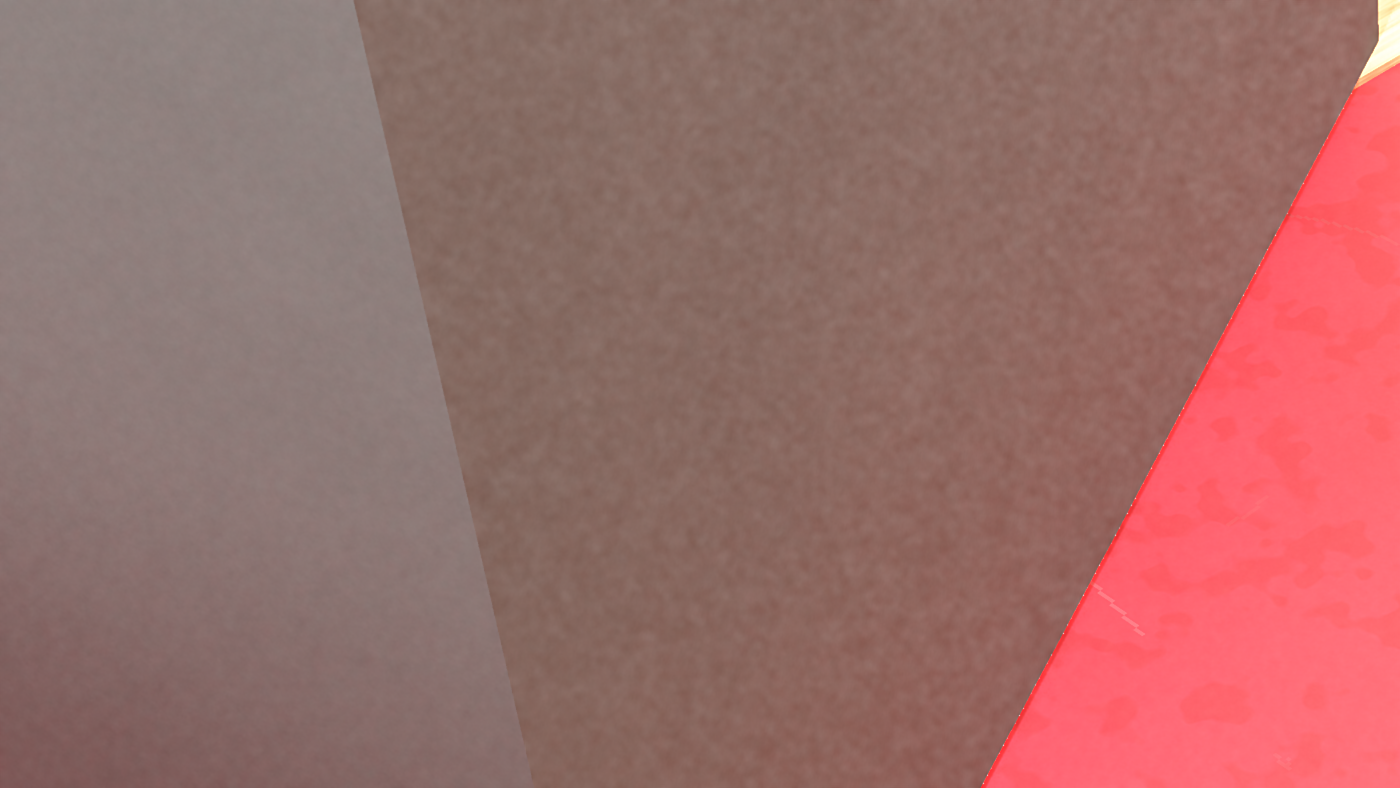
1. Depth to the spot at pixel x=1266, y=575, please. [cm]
52.0 centimetres.
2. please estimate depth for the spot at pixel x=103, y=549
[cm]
37.7 centimetres.
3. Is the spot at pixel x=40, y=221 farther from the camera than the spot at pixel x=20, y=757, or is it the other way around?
The spot at pixel x=20, y=757.
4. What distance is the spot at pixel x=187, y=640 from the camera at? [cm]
38.1 centimetres.
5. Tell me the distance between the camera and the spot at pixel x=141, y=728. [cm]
39.5 centimetres.
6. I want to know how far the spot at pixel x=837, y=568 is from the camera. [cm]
43.4 centimetres.
